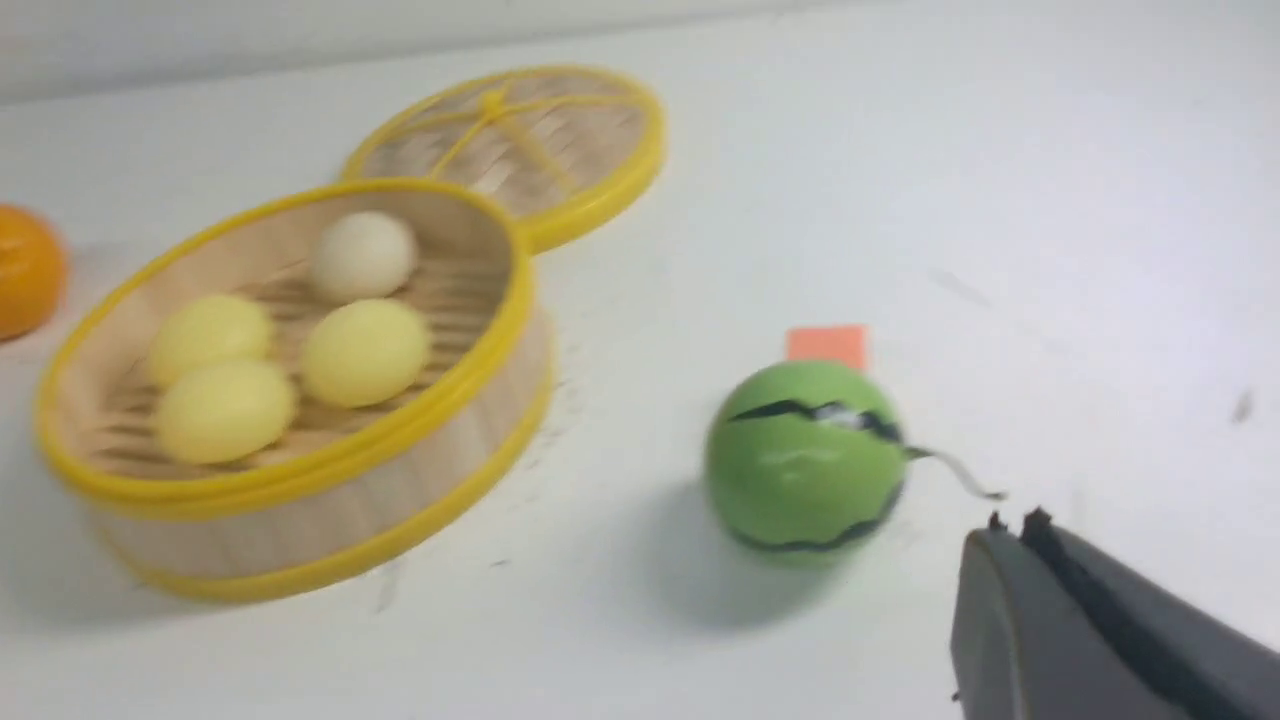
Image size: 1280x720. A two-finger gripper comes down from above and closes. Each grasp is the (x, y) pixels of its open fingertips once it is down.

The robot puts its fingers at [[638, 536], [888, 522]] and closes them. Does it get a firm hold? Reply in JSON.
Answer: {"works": false, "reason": "slips"}

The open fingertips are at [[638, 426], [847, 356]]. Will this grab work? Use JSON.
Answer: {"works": false, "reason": "misses"}

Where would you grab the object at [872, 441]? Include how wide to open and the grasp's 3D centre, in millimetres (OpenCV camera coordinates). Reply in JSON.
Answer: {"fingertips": [[691, 512], [908, 416]], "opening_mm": 90, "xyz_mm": [52, 31, 329]}

